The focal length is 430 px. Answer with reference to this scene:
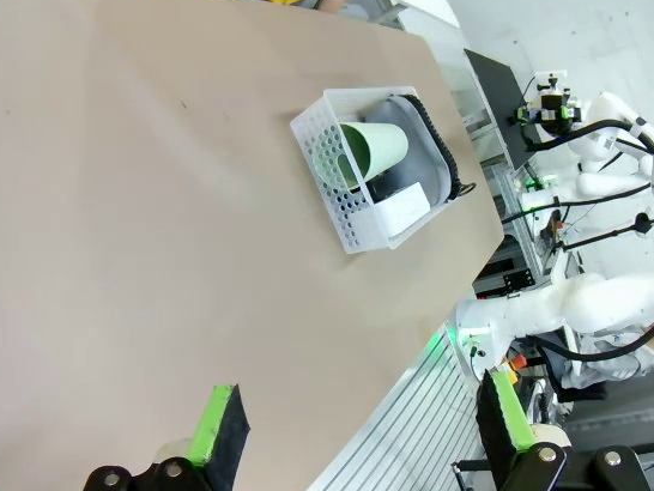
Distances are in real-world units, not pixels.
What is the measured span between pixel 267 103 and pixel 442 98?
2.181ft

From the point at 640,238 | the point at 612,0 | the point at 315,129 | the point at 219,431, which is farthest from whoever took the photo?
the point at 640,238

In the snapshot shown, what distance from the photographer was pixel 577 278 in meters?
0.88

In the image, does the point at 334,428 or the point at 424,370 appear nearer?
the point at 334,428

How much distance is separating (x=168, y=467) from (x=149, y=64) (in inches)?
17.06

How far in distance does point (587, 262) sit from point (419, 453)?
9.549ft

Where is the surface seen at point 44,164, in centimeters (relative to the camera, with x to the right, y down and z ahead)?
(-23.6, -6.9, 30.7)

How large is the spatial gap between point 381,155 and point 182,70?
284 mm

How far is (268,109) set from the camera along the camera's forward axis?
0.54m

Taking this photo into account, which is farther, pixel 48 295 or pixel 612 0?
pixel 612 0

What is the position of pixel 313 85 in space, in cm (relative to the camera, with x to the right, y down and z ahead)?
(-2.1, -24.1, 62.6)

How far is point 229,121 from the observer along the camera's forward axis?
0.48m

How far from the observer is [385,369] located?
1.902 ft

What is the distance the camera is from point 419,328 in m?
0.67

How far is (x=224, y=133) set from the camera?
47.1 centimetres

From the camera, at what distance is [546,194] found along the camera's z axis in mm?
1847

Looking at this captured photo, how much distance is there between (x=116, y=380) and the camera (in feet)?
1.03

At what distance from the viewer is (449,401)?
97.5 centimetres

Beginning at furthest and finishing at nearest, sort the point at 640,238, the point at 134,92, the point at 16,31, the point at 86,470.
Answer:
1. the point at 640,238
2. the point at 134,92
3. the point at 16,31
4. the point at 86,470

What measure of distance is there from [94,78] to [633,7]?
3324mm

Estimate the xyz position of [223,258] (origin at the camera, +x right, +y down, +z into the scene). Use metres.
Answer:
(-0.104, 0.012, 0.429)

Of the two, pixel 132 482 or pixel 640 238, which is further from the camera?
pixel 640 238

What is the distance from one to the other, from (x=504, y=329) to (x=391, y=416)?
0.39m
